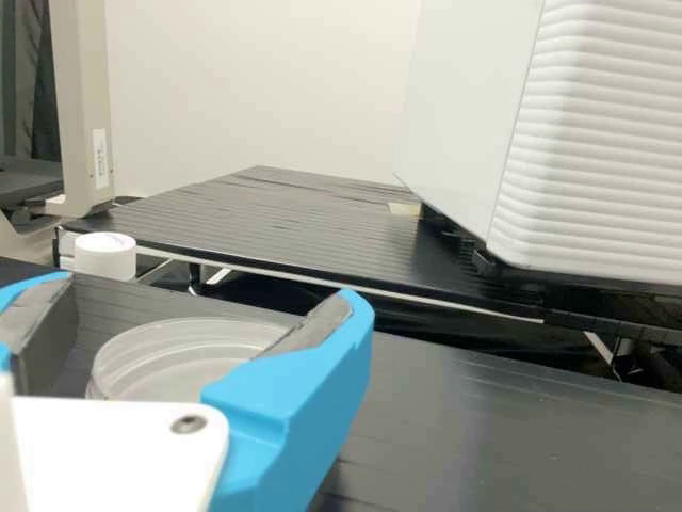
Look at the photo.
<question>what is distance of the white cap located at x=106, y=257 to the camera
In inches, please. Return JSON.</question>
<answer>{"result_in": 12.8}</answer>
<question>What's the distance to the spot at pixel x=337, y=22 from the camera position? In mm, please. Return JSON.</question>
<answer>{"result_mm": 1071}</answer>
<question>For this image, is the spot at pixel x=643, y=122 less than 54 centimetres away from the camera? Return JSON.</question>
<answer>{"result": true}</answer>
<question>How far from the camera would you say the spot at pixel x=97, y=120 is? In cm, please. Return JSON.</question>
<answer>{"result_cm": 39.4}</answer>
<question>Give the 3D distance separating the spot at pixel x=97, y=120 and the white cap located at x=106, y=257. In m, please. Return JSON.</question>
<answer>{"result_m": 0.137}</answer>
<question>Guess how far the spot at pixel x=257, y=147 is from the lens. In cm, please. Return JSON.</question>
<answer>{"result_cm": 118.4}</answer>
